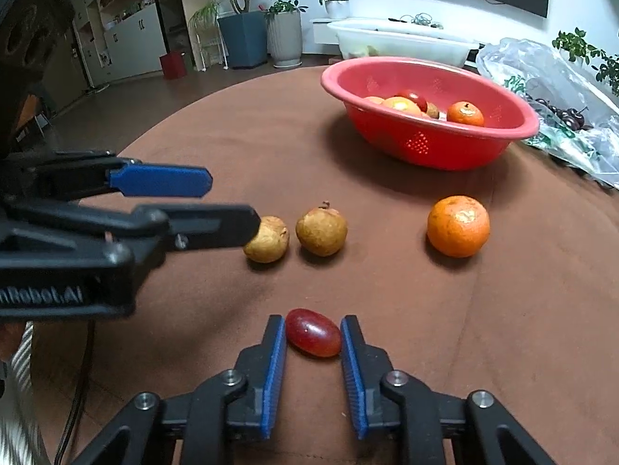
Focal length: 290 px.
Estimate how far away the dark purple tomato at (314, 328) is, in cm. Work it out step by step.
Real size ≈ 1.7 cm
Edge pixels: (304, 352), (321, 314)
Size in the image = sqrt((321 - 304)^2 + (352 - 314)^2) = 42 px
Depth = focal length * real size / size in the image = 290 * 1.7 / 42 = 11.7 cm
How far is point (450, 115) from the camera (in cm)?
22.9
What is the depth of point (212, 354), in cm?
12.5
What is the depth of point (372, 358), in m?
0.088
